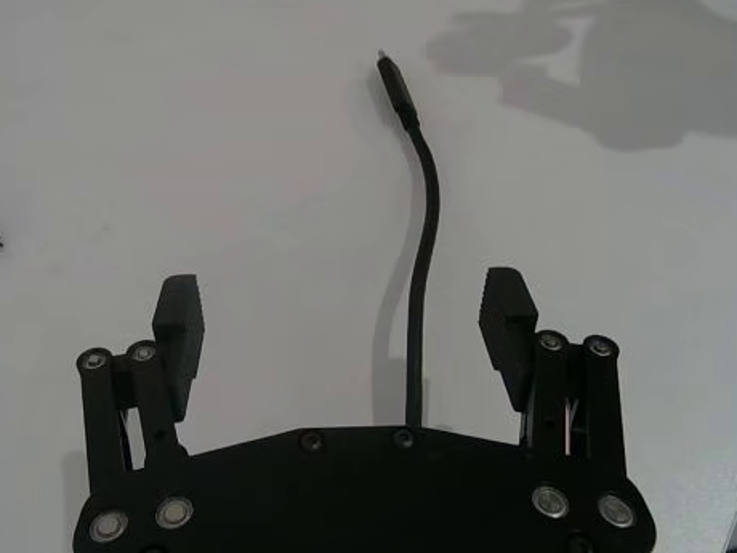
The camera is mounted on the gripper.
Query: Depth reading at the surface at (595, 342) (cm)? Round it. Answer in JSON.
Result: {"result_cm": 15}
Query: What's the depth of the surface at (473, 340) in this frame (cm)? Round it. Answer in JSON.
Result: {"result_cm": 21}
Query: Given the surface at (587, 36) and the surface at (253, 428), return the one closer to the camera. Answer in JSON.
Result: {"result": "surface at (253, 428)"}
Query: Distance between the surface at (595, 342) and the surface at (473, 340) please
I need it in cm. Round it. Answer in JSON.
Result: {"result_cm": 6}
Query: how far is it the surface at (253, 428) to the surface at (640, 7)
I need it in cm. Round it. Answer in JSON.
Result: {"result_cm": 27}
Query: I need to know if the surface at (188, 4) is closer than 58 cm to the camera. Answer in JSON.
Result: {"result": true}
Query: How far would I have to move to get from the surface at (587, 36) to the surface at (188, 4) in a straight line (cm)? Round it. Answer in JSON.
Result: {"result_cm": 20}
